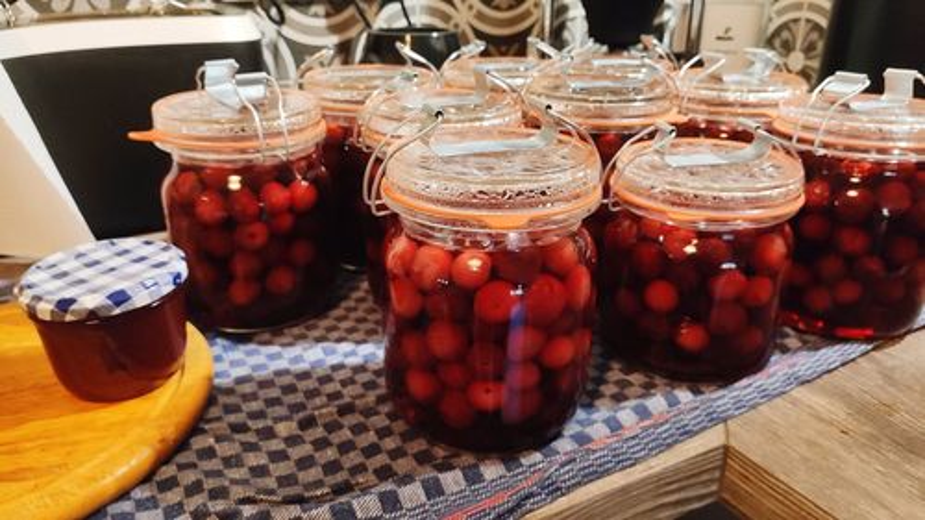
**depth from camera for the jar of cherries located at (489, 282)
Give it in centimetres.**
52.5 cm.

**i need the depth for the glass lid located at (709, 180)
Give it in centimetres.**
57.7 cm.

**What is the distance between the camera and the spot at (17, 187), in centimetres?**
65.9 cm.

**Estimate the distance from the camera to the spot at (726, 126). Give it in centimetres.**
70.7 cm.

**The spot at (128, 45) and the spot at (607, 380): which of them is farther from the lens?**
The spot at (128, 45).

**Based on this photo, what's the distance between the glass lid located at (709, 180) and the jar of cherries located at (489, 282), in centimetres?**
14.0 cm.

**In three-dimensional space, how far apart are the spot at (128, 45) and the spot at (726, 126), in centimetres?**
39.6 cm.

